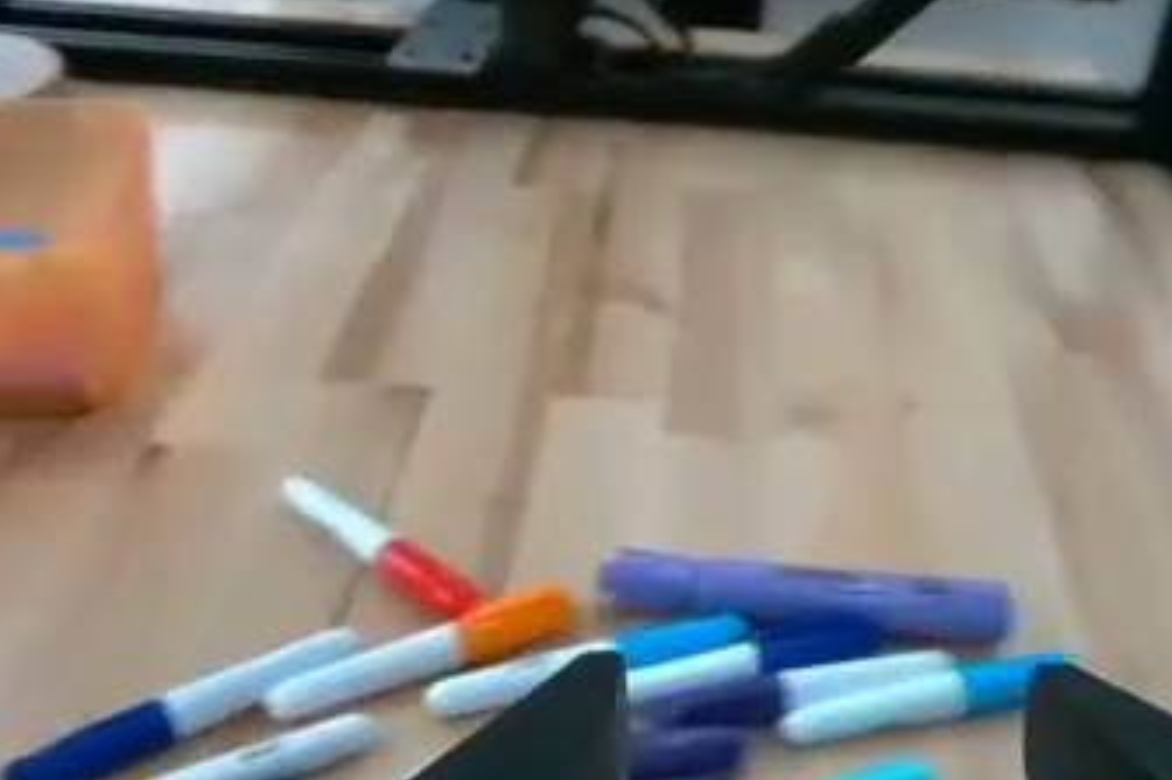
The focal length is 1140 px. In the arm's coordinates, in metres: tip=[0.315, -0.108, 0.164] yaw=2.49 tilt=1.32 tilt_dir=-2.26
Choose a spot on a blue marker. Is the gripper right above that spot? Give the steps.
Blue marker: pixel (141, 729)
Spot straight below the gripper: below the picture
Offset right in the picture ≈ -0.138 m
Offset up in the picture ≈ 0.118 m
Picture right, in the arm's axes = (cos(yaw), sin(yaw)) = (cos(2.49), sin(2.49)) = (-0.795, 0.606)
Picture up, in the arm's axes = (-sin(yaw), cos(yaw)) = (-0.606, -0.795)
Move = offset right · picture right + offset up · picture up = -0.138 · (-0.795, 0.606) + 0.118 · (-0.606, -0.795) = (0.038, -0.177) m
Target = tip + move = (0.315, -0.108) + (0.038, -0.177) = (0.353, -0.285) m
Length of the move = √(0.038² + (-0.177)²) = 0.181 m
Lined up (within 0.02 m)? 0.181 ≥ 0.02, so no
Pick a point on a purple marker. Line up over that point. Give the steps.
Purple marker: pixel (956, 610)
Spot straight below the gripper: below the picture
Offset right in the picture ≈ 0.071 m
Offset up in the picture ≈ 0.175 m
Picture right, in the arm's axes = (cos(yaw), sin(yaw)) = (cos(2.49), sin(2.49)) = (-0.795, 0.606)
Picture up, in the arm's axes = (-sin(yaw), cos(yaw)) = (-0.606, -0.795)
Move = offset right · picture right + offset up · picture up = 0.071 · (-0.795, 0.606) + 0.175 · (-0.606, -0.795) = (-0.162, -0.096) m
Target = tip + move = (0.315, -0.108) + (-0.162, -0.096) = (0.153, -0.204) m
Length of the move = √((-0.162)² + (-0.096)²) = 0.188 m
Already lined up (within 0.02 m)? 0.188 ≥ 0.02, so no
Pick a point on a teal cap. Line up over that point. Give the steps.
Teal cap: pixel (995, 680)
Spot straight below the gripper: below the picture
Offset right in the picture ≈ 0.081 m
Offset up in the picture ≈ 0.156 m
Picture right, in the arm's axes = (cos(yaw), sin(yaw)) = (cos(2.49), sin(2.49)) = (-0.795, 0.606)
Picture up, in the arm's axes = (-sin(yaw), cos(yaw)) = (-0.606, -0.795)
Move = offset right · picture right + offset up · picture up = 0.081 · (-0.795, 0.606) + 0.156 · (-0.606, -0.795) = (-0.159, -0.075) m
Target = tip + move = (0.315, -0.108) + (-0.159, -0.075) = (0.156, -0.183) m
Length of the move = √((-0.159)² + (-0.075)²) = 0.176 m
Already lined up (within 0.02 m)? 0.176 ≥ 0.02, so no
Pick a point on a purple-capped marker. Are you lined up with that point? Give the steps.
Purple-capped marker: pixel (676, 760)
Spot straight below the gripper: below the picture
Offset right in the picture ≈ -0.007 m
Offset up in the picture ≈ 0.119 m
Picture right, in the arm's axes = (cos(yaw), sin(yaw)) = (cos(2.49), sin(2.49)) = (-0.795, 0.606)
Picture up, in the arm's axes = (-sin(yaw), cos(yaw)) = (-0.606, -0.795)
Move = offset right · picture right + offset up · picture up = -0.007 · (-0.795, 0.606) + 0.119 · (-0.606, -0.795) = (-0.067, -0.099) m
Target = tip + move = (0.315, -0.108) + (-0.067, -0.099) = (0.248, -0.207) m
Length of the move = √((-0.067)² + (-0.099)²) = 0.120 m
Lined up (within 0.02 m)? 0.120 ≥ 0.02, so no
